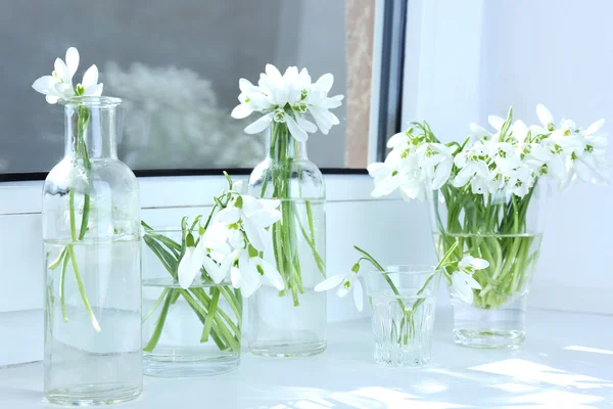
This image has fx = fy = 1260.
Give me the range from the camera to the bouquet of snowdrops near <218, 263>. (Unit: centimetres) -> 72.2 centimetres.
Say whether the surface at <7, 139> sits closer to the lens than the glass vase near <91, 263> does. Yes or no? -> No.
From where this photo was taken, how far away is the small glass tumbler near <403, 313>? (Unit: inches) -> 30.4 inches.
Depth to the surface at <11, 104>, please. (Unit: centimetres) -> 79.7 centimetres.
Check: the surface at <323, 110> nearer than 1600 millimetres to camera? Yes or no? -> Yes.
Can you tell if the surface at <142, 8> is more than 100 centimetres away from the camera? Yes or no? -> No.
